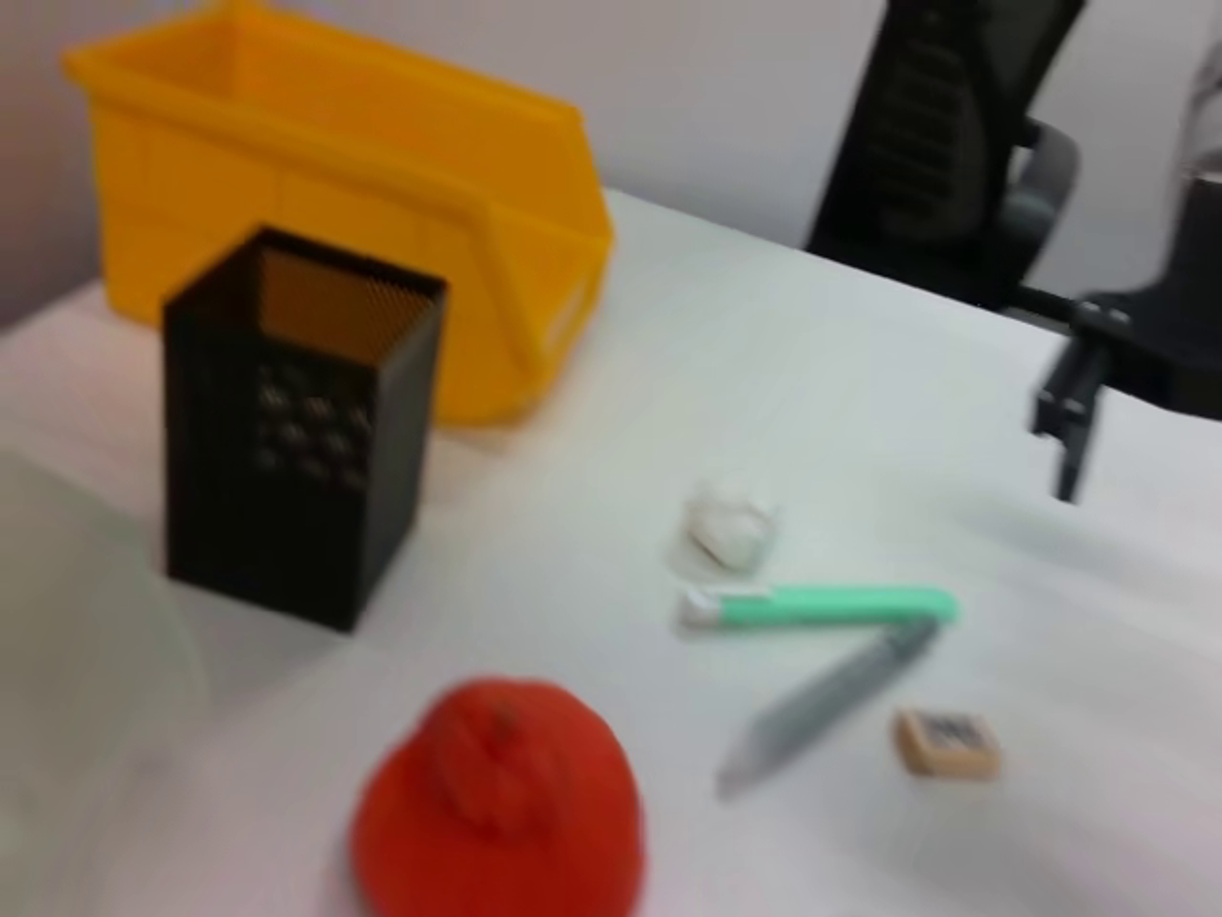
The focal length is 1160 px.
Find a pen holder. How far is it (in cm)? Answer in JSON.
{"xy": [256, 411], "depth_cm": 36.6}
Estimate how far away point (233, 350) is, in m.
0.35
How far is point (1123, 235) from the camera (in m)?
2.51
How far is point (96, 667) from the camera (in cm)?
33.7
